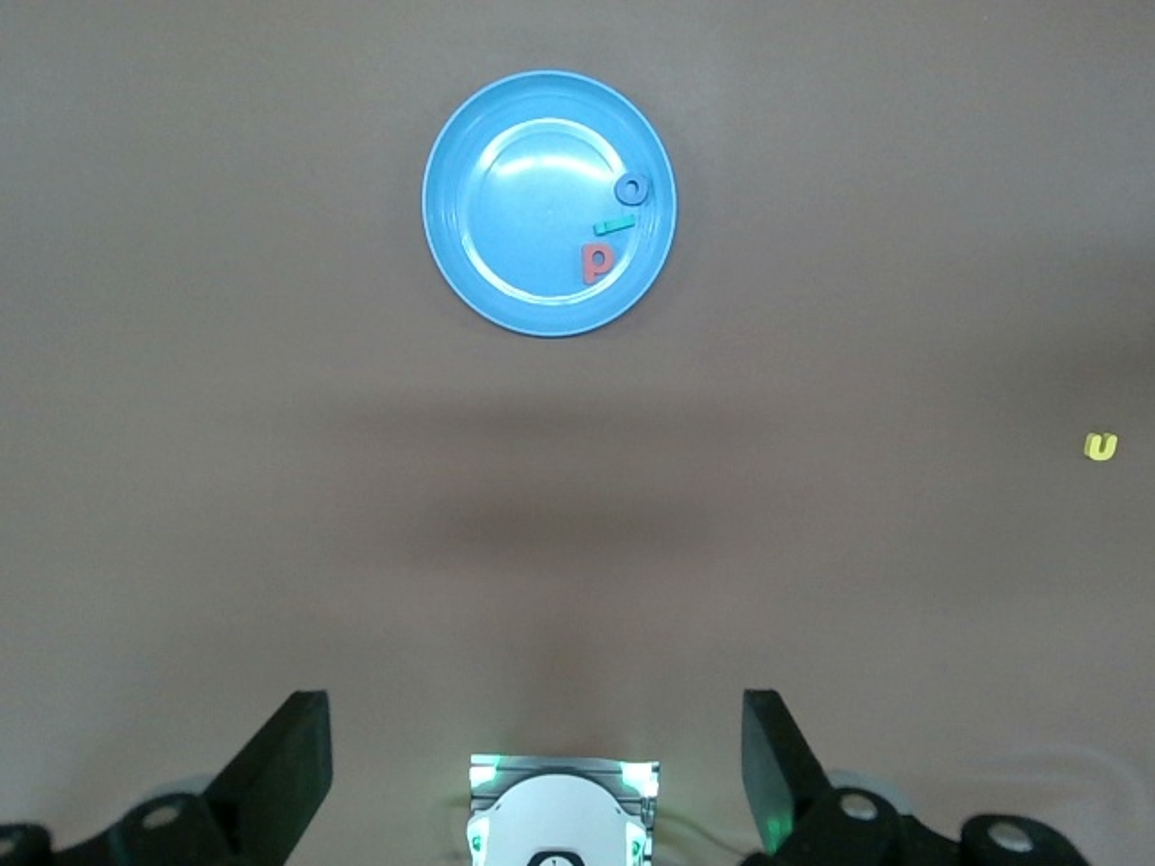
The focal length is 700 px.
- Determine whether the blue plate at pixel (547,197) is narrower than 30 centimeters.
= Yes.
- depth of the blue plate at pixel (547,197)
[cm] Number only.
= 55.9
